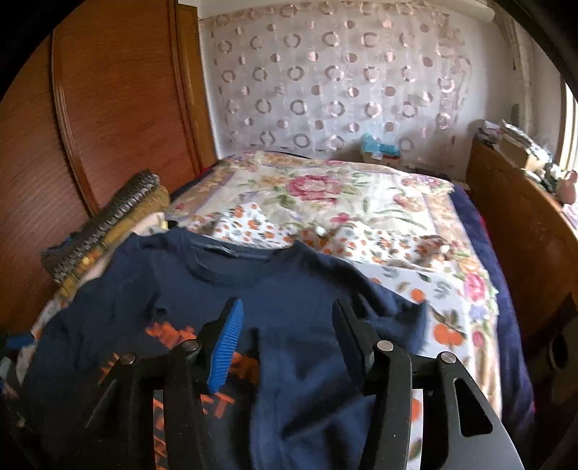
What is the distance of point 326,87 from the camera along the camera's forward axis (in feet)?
4.860

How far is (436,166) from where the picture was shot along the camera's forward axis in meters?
1.574

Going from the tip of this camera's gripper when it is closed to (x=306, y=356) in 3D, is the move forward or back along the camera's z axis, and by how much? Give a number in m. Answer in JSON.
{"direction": "forward", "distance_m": 0.048}

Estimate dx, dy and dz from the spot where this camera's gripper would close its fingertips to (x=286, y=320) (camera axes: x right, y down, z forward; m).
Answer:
(-0.003, 0.030, 0.078)

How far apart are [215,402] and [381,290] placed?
7.39 inches

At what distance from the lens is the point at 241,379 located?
0.163 m

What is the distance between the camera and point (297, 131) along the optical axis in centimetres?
179.6

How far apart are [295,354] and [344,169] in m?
1.122

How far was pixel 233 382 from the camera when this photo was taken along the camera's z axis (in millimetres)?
161

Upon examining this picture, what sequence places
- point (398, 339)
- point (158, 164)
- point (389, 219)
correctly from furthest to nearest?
1. point (158, 164)
2. point (389, 219)
3. point (398, 339)

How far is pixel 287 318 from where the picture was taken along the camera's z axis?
0.686 feet

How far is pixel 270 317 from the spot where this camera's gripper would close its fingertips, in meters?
0.088

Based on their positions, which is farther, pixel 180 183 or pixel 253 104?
pixel 253 104

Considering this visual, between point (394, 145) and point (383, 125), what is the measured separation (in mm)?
193

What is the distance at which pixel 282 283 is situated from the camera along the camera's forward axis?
0.244 m

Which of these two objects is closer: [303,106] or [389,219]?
[389,219]

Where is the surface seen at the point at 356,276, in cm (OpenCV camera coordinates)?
(7.4, 2.9, 23.8)

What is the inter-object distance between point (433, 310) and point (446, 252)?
0.493 meters

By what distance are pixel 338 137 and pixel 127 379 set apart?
2016 millimetres

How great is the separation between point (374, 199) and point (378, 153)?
0.908 metres

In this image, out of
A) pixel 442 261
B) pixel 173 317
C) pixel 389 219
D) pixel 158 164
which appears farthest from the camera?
pixel 158 164

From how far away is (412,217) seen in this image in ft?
2.463

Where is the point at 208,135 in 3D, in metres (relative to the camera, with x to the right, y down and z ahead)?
(-0.785, -1.128, 1.949)

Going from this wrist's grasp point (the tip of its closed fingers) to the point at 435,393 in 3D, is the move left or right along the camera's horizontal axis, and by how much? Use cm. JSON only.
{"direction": "right", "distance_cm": 4.9}

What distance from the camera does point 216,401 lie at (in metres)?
0.147

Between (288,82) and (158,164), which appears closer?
(158,164)

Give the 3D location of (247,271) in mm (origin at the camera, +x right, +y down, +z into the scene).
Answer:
(-46, 25, 260)
